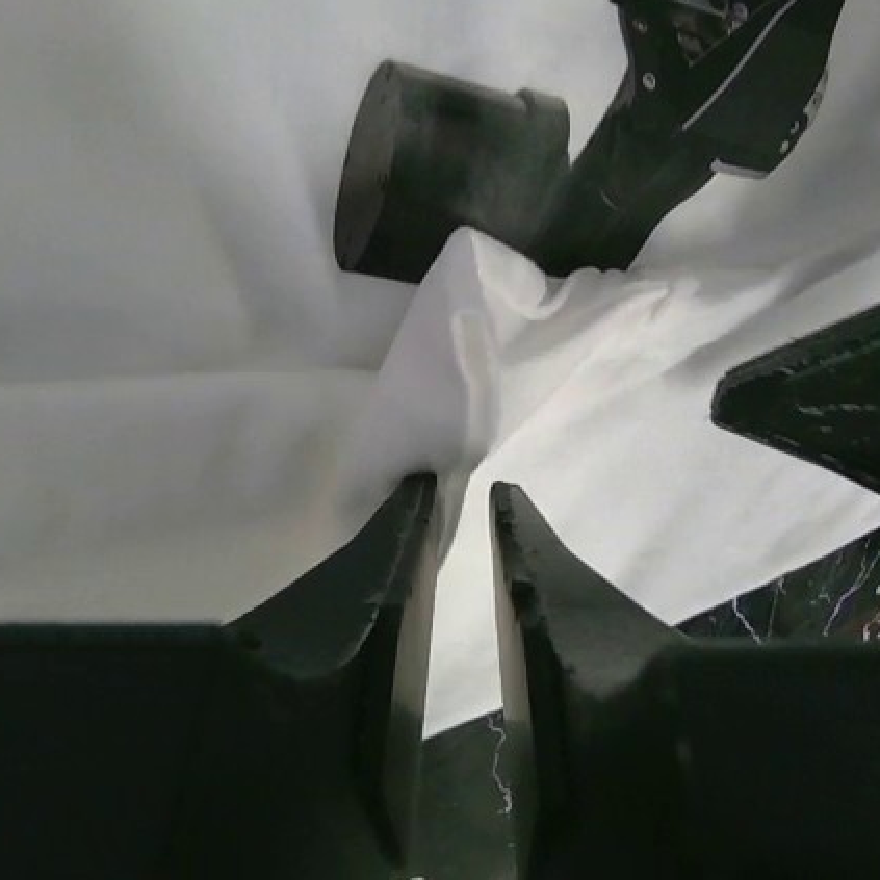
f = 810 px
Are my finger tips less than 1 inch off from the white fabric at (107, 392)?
no
